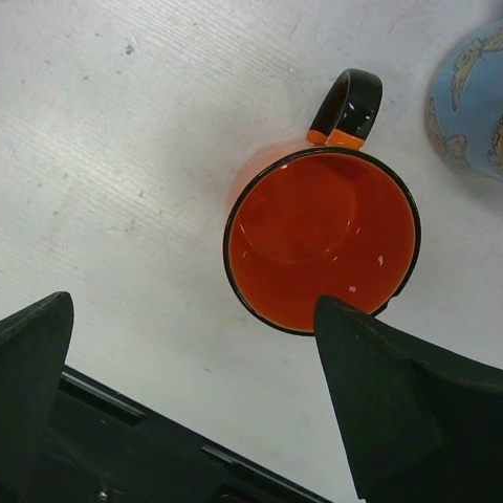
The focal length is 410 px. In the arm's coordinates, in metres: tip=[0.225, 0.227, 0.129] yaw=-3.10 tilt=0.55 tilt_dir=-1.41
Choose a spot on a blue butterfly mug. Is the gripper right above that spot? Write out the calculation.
Blue butterfly mug: pixel (488, 94)
Going straight down, the gripper lands at: (210, 217)
Gap right in the picture: about 0.123 m
Gap up in the picture: about 0.073 m
Picture right, in the arm's axes = (cos(yaw), sin(yaw)) = (cos(-3.10), sin(-3.10)) = (-0.999, -0.042)
Picture up, in the arm's axes = (-sin(yaw), cos(yaw)) = (0.042, -0.999)
Move = gap right * picture right + gap up * picture up = 0.123 * (-0.999, -0.042) + 0.073 * (0.042, -0.999) = (-0.120, -0.078) m
Goal = tip + move = (0.225, 0.227) + (-0.120, -0.078) = (0.105, 0.149) m
Length of the move = sqrt((-0.120)^2 + (-0.078)^2) = 0.143 m
Lined up (within 0.02 m)? 0.143 >= 0.02, so no
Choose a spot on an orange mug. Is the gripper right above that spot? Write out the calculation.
Orange mug: pixel (321, 239)
Going straight down, the gripper lands at: (210, 217)
Gap right in the picture: about 0.072 m
Gap up in the picture: about -0.012 m
Picture right, in the arm's axes = (cos(yaw), sin(yaw)) = (cos(-3.10), sin(-3.10)) = (-0.999, -0.042)
Picture up, in the arm's axes = (-sin(yaw), cos(yaw)) = (0.042, -0.999)
Move = gap right * picture right + gap up * picture up = 0.072 * (-0.999, -0.042) + (-0.012) * (0.042, -0.999) = (-0.072, 0.009) m
Goal = tip + move = (0.225, 0.227) + (-0.072, 0.009) = (0.153, 0.236) m
Length of the move = sqrt((-0.072)^2 + 0.009^2) = 0.073 m
Lined up (within 0.02 m)? 0.073 >= 0.02, so no
